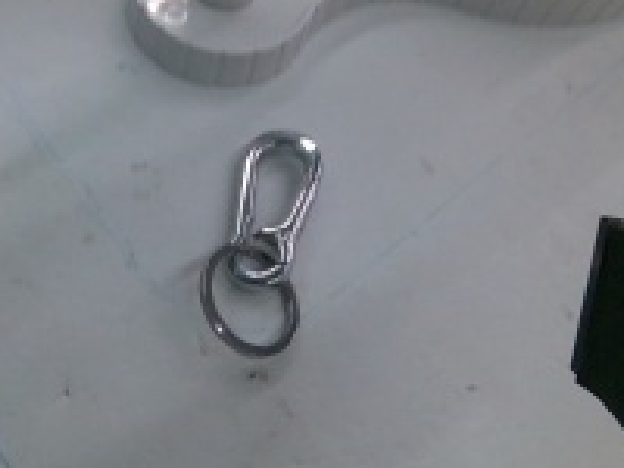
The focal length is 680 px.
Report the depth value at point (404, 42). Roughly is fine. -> approximately 23 cm
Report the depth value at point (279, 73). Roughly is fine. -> approximately 21 cm
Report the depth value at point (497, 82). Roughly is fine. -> approximately 24 cm
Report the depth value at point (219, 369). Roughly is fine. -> approximately 17 cm
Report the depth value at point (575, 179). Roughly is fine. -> approximately 23 cm
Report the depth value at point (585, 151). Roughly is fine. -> approximately 23 cm
